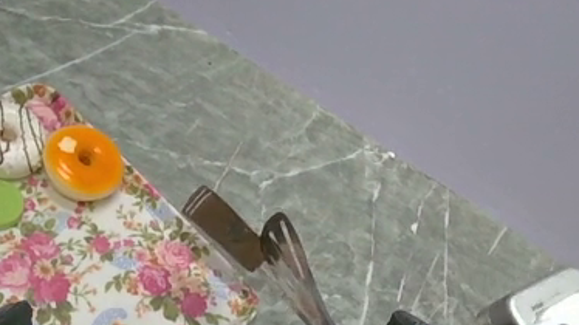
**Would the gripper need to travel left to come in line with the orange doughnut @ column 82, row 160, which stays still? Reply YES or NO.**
YES

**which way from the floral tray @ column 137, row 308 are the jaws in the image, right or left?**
right

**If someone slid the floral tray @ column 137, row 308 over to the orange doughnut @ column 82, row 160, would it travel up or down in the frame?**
up

